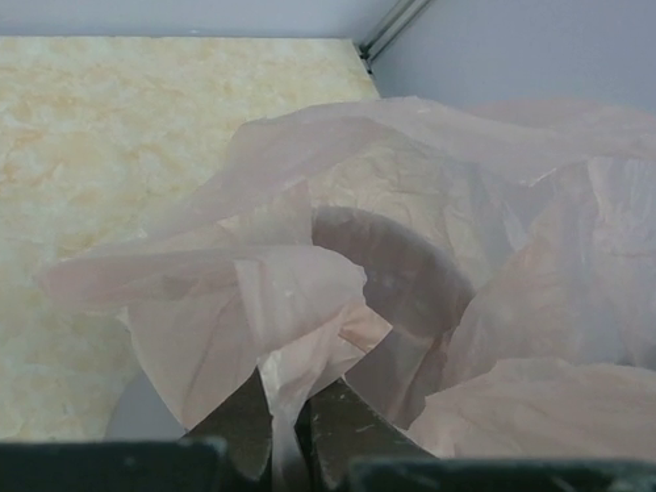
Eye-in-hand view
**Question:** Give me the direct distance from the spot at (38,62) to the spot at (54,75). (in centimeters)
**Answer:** ~2.1 cm

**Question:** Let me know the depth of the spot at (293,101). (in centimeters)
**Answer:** Looks like 80.0 cm.

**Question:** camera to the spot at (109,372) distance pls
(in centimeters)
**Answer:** 50.8 cm, roughly.

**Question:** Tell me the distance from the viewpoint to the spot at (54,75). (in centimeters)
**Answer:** I'd say 60.0 cm.

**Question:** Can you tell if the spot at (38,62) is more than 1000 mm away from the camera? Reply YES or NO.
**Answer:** NO

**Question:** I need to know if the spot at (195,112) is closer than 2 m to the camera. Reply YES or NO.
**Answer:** YES

